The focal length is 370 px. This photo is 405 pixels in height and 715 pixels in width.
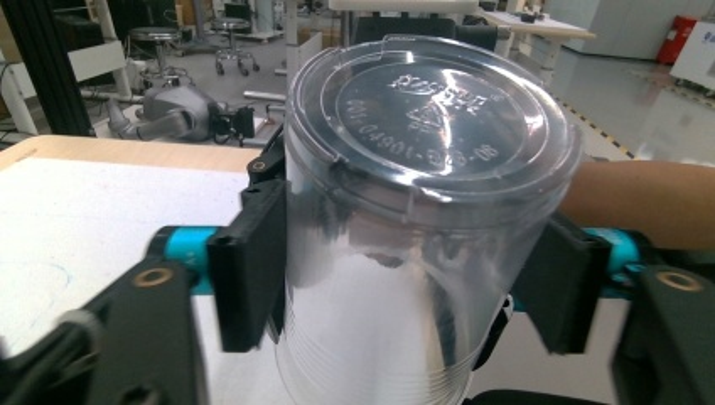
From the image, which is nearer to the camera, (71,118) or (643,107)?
(71,118)

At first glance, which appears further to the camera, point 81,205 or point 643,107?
point 643,107

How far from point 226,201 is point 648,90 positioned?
16.274 feet

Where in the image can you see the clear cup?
(422, 245)

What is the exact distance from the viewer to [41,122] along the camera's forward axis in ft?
5.970

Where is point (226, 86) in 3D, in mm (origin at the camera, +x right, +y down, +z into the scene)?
(-1019, -899, 2838)

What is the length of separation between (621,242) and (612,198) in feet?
0.604

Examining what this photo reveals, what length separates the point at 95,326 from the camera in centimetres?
6.0

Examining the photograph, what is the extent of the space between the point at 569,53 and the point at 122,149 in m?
6.241

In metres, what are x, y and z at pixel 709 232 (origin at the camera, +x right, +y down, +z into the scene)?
(0.226, 0.019, 0.234)

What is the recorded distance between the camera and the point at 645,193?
0.233m

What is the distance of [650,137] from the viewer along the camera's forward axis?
2.631 m

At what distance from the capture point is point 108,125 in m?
1.931

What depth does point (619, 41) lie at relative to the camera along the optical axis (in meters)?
4.660

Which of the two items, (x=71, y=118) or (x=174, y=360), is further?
(x=71, y=118)

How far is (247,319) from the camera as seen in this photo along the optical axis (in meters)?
0.076

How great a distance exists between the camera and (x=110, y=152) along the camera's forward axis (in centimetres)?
54.4

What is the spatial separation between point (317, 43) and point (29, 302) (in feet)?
10.106
